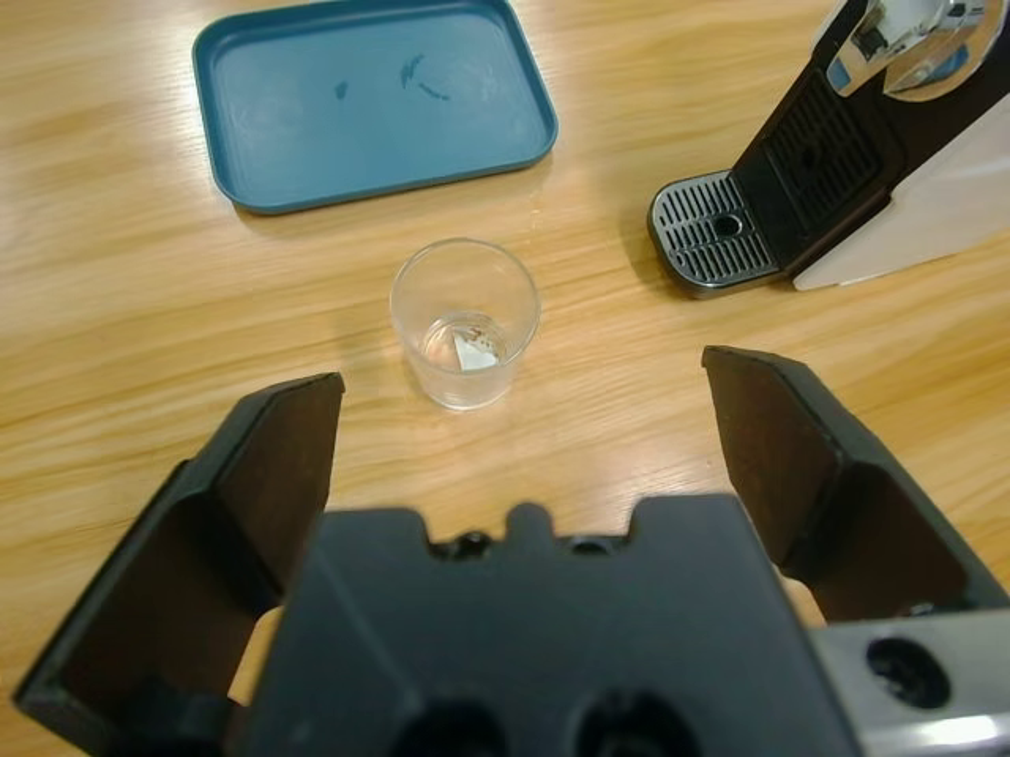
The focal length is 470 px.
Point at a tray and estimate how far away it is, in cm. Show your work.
Location: (352, 98)
Edge pixels: (203, 124), (534, 64)
Size in the image = √((534 − 203)² + (124 − 64)²) = 336 px
Real size ≈ 24.2 cm
Distance = focal length × real size / size in the image = 470 × 24.2 / 336 = 33.9 cm
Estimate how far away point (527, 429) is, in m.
0.298
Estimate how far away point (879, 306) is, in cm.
35.2
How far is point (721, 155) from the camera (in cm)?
37.0
